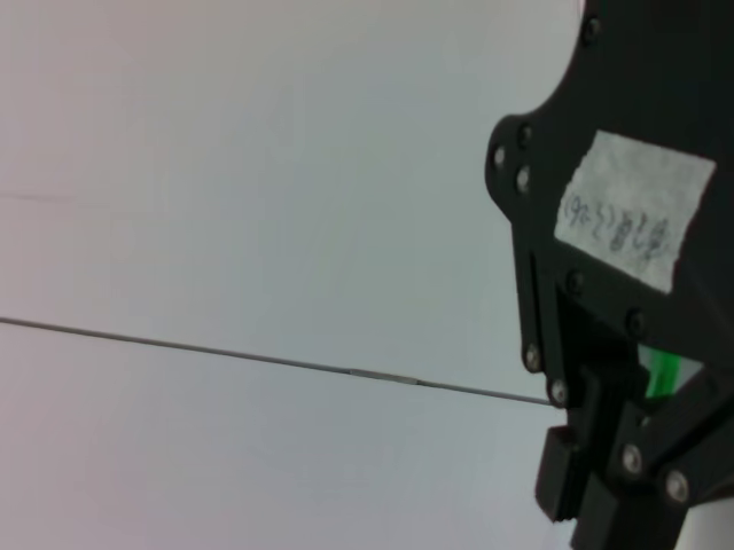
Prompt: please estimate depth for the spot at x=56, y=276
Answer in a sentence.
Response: The spot at x=56, y=276 sits about 44.4cm away.

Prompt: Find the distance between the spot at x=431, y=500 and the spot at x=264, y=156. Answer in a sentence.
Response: My estimate is 24.5cm.

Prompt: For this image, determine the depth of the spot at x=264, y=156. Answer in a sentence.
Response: I'd say 46.4cm.

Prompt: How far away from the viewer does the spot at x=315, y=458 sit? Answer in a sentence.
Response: It's about 43.3cm away.

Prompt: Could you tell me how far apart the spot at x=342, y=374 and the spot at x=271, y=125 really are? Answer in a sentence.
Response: I'd say 17.2cm.

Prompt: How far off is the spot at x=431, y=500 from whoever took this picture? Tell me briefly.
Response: Close to 43.0cm.

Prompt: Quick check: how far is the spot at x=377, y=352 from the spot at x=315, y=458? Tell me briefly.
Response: Looks like 7.7cm.

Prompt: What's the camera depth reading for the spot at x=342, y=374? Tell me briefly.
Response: Estimated at 44.5cm.

